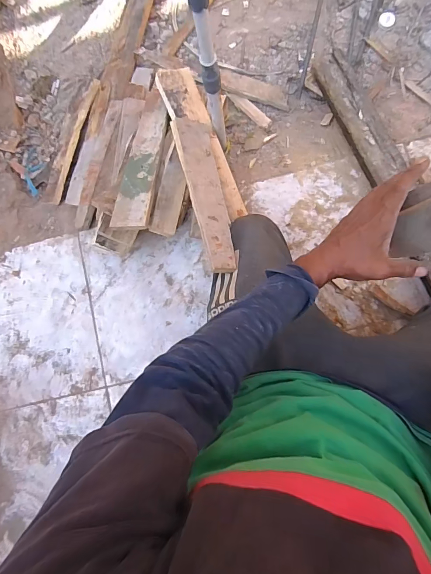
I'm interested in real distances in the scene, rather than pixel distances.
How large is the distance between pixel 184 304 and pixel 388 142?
577mm

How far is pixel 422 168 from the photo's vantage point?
38.6 centimetres

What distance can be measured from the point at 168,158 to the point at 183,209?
0.11m

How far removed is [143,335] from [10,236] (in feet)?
1.41

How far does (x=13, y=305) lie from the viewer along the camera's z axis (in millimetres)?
856

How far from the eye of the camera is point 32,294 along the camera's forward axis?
0.86m

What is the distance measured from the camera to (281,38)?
2.980ft

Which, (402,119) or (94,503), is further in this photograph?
(402,119)

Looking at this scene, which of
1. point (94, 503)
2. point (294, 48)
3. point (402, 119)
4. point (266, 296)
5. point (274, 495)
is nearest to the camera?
point (94, 503)

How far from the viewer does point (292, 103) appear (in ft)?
2.90

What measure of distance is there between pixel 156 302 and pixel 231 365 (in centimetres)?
46.8

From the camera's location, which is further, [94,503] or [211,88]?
[211,88]

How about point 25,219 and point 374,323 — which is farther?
point 25,219

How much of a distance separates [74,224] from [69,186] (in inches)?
3.94

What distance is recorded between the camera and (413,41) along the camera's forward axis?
0.86 metres

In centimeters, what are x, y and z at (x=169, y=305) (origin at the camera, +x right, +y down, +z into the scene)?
(-10.9, 4.4, 81.3)

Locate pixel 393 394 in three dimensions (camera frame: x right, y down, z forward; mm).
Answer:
(242, 145, 477)

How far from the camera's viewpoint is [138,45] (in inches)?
36.31

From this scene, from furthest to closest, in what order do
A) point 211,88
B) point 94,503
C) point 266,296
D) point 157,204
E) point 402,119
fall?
1. point 402,119
2. point 157,204
3. point 211,88
4. point 266,296
5. point 94,503

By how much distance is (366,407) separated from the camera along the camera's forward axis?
42.1 cm

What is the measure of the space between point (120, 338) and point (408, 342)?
59.7 centimetres

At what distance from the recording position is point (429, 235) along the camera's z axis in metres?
0.43

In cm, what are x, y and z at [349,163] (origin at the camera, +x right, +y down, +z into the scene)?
(31.5, -29.2, 80.4)
